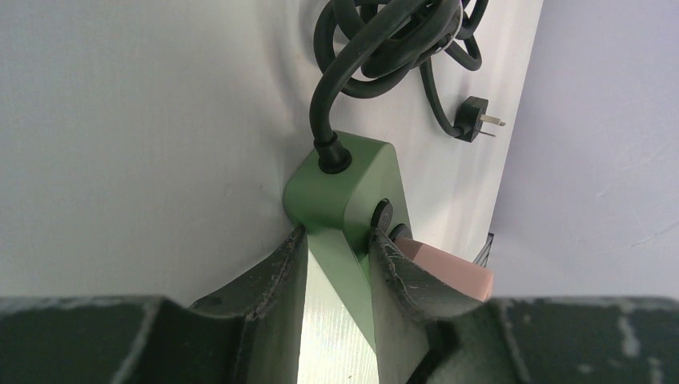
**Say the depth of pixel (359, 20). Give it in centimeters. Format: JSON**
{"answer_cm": 11.5}

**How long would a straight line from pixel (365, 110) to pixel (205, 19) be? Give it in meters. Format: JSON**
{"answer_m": 0.097}

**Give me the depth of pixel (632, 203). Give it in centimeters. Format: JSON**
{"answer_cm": 59.5}

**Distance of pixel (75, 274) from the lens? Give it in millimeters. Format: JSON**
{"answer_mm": 82}

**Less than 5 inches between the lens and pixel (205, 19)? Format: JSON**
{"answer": true}

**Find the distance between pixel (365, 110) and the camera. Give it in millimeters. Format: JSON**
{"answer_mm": 177}

